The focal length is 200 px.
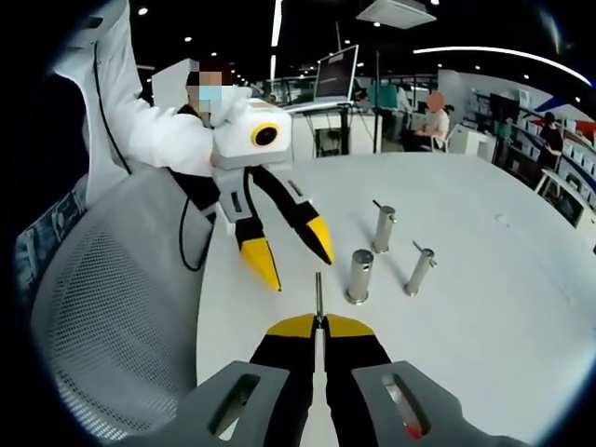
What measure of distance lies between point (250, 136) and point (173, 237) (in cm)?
20.7

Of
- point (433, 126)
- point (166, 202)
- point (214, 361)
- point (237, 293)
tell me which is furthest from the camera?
point (433, 126)

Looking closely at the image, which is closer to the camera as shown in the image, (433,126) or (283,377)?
(283,377)

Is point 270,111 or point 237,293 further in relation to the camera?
point 237,293

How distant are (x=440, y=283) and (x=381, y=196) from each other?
22.7 cm

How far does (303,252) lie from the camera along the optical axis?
269 mm

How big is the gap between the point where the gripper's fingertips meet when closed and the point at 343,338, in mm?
46

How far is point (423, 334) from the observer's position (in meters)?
0.16

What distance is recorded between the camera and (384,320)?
0.18 meters

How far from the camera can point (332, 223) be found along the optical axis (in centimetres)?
31.9

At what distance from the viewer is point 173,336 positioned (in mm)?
176

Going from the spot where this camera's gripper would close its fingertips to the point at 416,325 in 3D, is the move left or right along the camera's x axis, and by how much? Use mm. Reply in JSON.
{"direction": "right", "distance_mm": 108}

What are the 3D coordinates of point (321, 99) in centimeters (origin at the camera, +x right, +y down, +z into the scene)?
(5.2, -59.0, 76.9)

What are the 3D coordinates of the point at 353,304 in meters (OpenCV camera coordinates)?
(0.047, 0.084, 0.199)

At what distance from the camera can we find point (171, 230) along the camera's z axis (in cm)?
25.2

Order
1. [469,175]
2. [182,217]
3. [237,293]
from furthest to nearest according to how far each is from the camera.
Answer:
[469,175] > [182,217] > [237,293]

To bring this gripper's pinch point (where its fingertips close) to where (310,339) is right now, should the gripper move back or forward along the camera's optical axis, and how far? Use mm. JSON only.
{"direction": "back", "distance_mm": 46}

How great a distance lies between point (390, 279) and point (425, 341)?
8.9 centimetres

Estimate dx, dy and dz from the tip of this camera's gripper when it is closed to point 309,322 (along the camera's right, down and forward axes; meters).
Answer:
(-0.004, -0.010, -0.026)

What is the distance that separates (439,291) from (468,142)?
350.7 centimetres

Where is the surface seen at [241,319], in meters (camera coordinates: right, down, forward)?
(-0.075, 0.101, 0.189)

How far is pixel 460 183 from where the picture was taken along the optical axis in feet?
1.44

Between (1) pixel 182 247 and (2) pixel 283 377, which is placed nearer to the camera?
(2) pixel 283 377

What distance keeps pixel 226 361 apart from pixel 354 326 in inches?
5.62

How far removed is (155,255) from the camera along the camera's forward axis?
0.685 ft

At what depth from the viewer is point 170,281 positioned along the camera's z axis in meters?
0.22

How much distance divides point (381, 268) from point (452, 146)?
11.811 feet
